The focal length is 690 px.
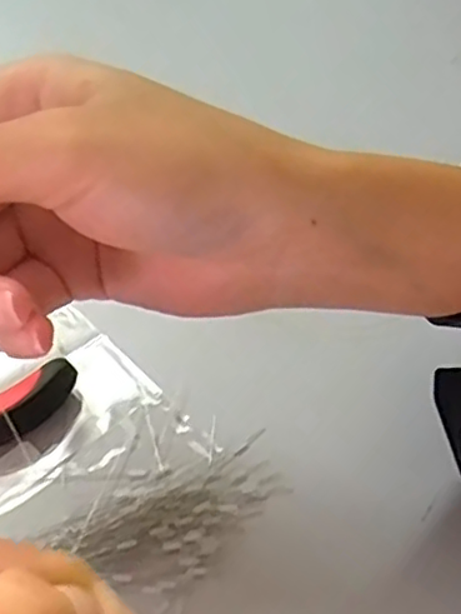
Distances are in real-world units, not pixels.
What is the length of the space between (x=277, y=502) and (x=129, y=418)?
0.182ft

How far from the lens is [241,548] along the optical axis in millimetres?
214

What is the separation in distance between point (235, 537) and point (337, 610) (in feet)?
0.11

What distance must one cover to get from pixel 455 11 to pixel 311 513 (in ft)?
2.87

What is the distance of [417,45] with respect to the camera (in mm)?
980

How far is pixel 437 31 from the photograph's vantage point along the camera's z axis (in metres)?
0.94

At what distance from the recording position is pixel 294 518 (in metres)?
0.22

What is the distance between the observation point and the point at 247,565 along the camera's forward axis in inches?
8.31

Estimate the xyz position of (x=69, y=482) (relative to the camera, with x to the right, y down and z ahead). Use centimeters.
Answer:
(-4.7, 5.1, 22.4)

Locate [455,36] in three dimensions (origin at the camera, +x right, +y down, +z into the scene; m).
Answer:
(0.324, -0.387, 0.932)

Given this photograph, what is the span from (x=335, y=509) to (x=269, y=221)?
0.10 m

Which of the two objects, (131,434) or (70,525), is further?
(131,434)

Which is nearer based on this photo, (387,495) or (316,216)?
(316,216)

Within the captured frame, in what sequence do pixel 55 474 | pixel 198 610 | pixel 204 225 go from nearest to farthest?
pixel 204 225
pixel 198 610
pixel 55 474

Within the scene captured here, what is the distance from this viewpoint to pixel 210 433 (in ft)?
0.78

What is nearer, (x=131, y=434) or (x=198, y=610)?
(x=198, y=610)

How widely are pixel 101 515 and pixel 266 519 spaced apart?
0.05 metres

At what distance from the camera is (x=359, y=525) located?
0.727 ft

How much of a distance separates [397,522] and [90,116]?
0.502ft

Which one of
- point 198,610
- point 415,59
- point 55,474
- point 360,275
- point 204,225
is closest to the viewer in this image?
point 204,225

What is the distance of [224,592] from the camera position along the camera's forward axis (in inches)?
8.10

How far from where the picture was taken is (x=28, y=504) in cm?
21.7

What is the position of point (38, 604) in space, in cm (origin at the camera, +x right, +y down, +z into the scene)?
(-2.5, 3.9, 10.4)
